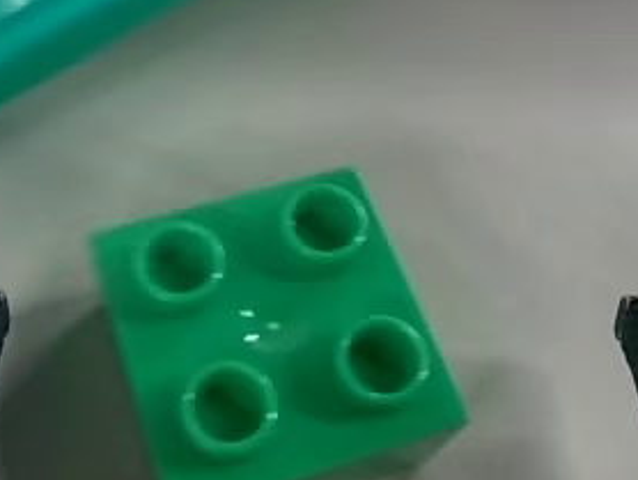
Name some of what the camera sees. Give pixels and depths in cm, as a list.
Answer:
- green studded block (269, 343): 10.0 cm

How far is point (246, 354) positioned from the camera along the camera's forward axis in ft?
0.323

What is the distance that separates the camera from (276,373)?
0.098m

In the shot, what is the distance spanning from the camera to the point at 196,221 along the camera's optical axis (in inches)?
4.09

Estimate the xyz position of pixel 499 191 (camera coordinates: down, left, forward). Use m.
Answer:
(-0.007, -0.026, 0.133)

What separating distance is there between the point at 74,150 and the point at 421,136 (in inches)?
2.00

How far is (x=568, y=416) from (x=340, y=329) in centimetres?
3.7

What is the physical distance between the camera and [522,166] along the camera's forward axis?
0.444 ft

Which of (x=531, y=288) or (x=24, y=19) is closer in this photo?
(x=24, y=19)

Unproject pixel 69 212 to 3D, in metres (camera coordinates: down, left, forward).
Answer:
(-0.004, 0.035, 0.125)

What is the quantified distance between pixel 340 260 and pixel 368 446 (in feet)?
0.068

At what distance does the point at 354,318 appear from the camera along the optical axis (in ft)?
0.335

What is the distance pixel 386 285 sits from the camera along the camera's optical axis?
0.104 m

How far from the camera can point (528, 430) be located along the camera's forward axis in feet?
0.384

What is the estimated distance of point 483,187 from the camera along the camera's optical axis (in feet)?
0.436

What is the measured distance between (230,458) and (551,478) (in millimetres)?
45

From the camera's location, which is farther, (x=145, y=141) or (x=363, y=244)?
(x=145, y=141)
